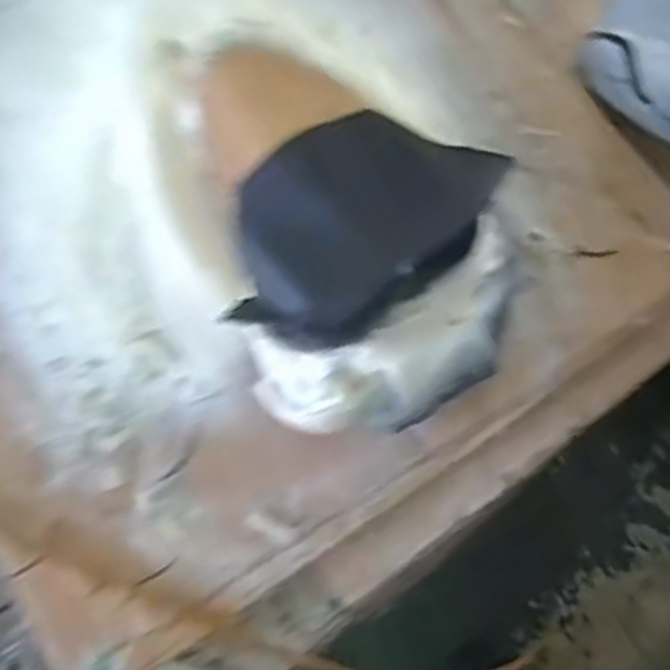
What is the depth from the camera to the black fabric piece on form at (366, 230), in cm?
56.9
